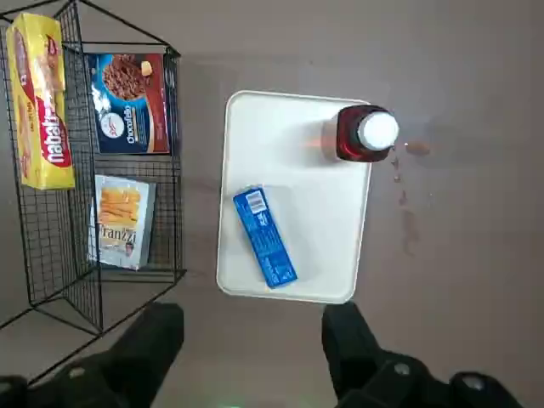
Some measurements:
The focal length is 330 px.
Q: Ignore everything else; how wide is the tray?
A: 267 mm
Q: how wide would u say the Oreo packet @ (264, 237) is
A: 52 mm
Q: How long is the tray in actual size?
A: 381 mm
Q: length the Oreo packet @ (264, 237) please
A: 179 mm
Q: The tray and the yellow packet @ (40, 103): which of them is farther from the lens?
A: the tray
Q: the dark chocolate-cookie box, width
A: 120 mm
